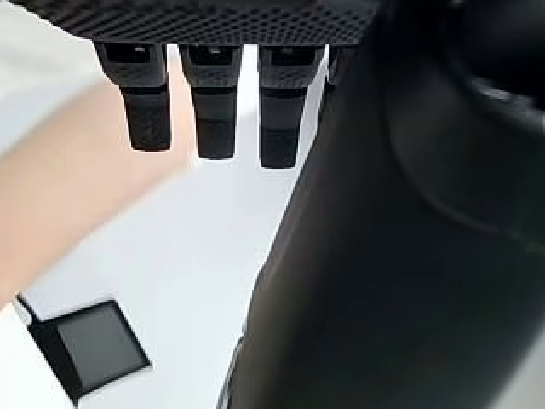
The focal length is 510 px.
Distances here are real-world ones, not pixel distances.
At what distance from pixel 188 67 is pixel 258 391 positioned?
0.09m

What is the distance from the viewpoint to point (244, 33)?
7.1cm

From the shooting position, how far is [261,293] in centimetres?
7.1

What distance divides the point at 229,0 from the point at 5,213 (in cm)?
24.0

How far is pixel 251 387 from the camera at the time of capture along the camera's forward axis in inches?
2.86

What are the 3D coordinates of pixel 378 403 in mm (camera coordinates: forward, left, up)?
(64, -13, -25)

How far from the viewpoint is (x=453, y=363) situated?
5.9cm

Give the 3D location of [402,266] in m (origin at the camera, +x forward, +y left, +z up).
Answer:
(0.053, -0.014, -0.006)

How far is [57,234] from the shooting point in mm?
275

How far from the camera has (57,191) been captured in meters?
0.28

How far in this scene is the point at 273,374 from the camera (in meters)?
0.07

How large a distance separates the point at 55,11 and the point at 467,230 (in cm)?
5.5

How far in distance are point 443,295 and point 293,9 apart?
0.04 metres

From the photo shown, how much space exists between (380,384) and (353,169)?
0.03 m

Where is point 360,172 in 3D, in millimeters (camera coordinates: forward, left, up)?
(52, -9, 3)

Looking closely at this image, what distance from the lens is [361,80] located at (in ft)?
0.17

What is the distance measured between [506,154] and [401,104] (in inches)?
0.39

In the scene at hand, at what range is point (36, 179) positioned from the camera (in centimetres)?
27.1
